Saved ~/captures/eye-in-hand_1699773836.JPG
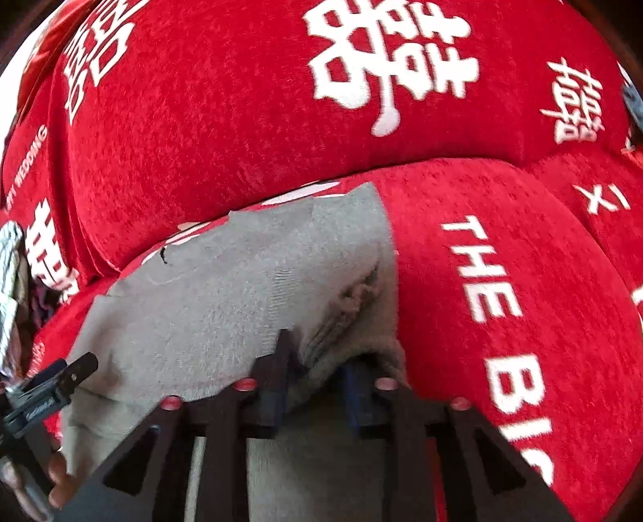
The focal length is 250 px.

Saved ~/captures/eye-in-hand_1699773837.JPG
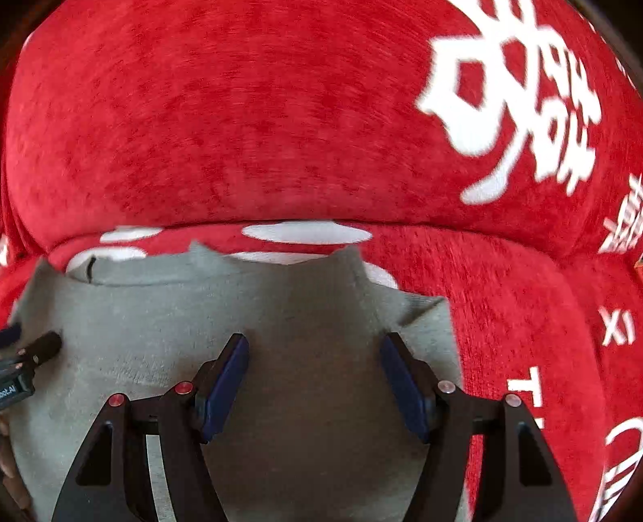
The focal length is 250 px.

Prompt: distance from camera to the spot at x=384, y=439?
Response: 0.088 m

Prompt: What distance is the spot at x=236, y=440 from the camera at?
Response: 0.087 m

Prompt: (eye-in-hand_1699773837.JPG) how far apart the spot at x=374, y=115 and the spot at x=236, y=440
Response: 0.171 m

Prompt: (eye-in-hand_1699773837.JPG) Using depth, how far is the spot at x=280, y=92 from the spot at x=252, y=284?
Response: 0.109 m

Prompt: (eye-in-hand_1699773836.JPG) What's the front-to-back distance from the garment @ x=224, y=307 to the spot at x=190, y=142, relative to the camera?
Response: 0.060 m

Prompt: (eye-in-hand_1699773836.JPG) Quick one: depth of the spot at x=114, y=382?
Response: 0.139 m

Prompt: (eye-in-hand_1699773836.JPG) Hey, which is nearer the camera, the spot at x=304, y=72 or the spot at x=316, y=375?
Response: the spot at x=316, y=375

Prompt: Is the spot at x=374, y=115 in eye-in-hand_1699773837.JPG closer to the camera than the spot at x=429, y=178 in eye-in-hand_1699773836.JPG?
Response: yes

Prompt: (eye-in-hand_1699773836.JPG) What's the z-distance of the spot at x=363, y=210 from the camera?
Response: 0.198 m

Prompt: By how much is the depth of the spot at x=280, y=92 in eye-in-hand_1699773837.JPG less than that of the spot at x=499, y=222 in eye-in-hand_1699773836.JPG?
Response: 0.066 m

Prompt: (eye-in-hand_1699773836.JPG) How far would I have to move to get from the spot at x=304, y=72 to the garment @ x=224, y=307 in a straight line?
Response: 0.226 m

